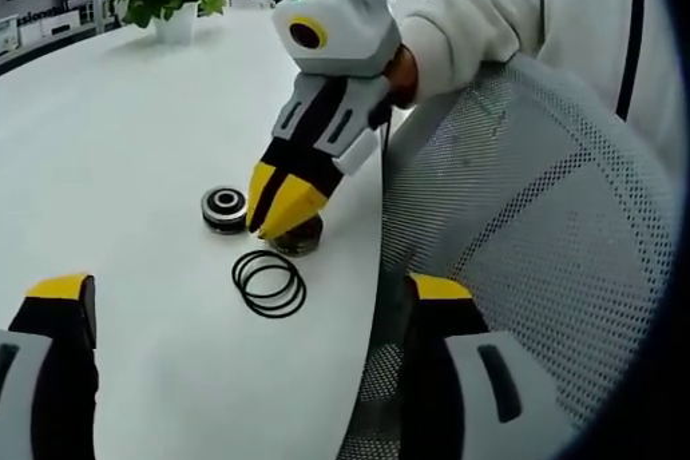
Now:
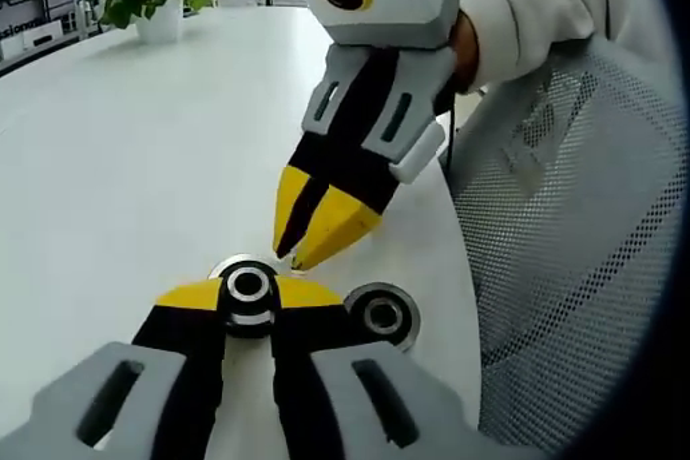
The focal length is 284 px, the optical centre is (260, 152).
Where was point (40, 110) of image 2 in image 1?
[74, 94]
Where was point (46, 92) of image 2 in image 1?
[76, 80]
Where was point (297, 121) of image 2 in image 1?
[277, 113]
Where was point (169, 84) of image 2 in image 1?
[183, 81]
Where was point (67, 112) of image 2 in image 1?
[99, 98]
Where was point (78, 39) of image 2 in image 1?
[95, 30]
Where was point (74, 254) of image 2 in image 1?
[115, 189]
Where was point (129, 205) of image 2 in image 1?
[154, 161]
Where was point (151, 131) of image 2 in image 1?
[170, 115]
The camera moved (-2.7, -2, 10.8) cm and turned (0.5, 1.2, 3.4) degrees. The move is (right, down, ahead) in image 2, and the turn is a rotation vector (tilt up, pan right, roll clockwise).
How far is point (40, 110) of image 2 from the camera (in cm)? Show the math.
Same point in image 1: (74, 94)
Lens distortion: too large to triangulate
Estimated depth: about 37.9 cm
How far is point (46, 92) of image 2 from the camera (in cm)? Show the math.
Same point in image 1: (76, 80)
Lens distortion: too large to triangulate
Estimated depth: about 45.5 cm
